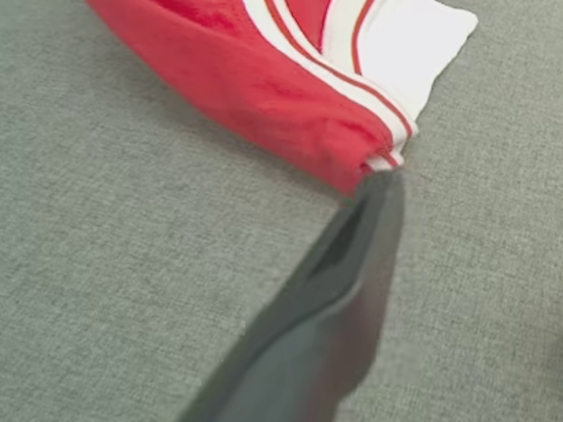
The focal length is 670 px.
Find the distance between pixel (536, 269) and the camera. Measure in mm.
231 mm.
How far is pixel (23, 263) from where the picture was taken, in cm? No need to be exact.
25 cm.
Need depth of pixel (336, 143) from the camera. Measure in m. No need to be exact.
0.24 m.
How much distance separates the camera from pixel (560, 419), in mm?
198 mm.
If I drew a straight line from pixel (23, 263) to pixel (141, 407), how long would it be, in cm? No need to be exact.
7 cm.
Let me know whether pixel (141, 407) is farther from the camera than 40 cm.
No.
